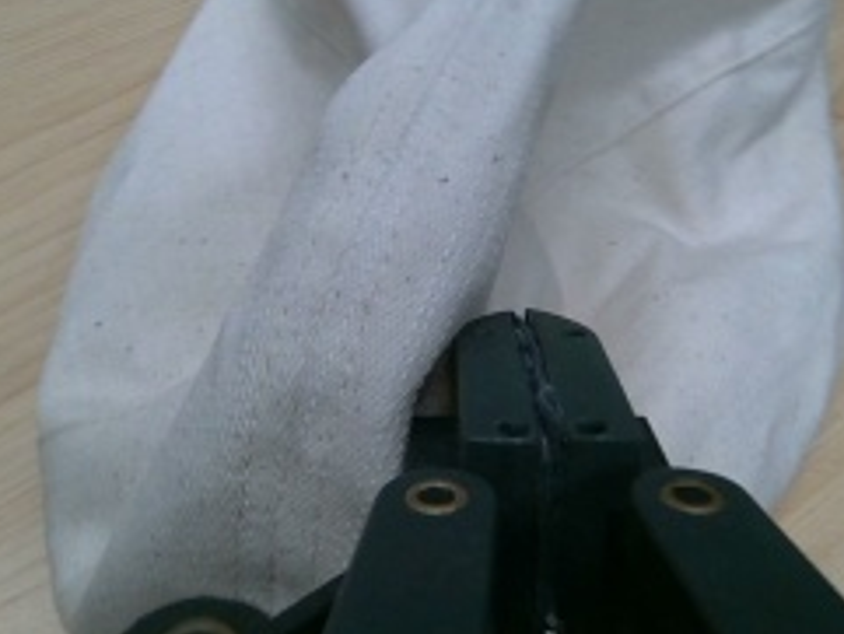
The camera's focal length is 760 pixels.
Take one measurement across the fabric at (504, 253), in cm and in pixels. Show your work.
Actual size ≈ 19.4 cm
Edge pixels: (70, 290), (841, 225)
Apparent size = √((841 − 70)² + (290 − 225)²) = 774 px
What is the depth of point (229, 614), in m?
0.061
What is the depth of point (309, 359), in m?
0.097
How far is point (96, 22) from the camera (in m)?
0.240
